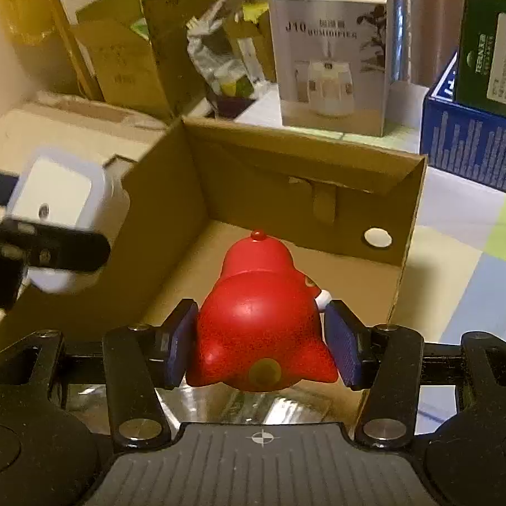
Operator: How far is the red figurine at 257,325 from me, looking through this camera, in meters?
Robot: 0.117 m
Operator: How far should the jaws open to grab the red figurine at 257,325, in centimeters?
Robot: 3.8 cm
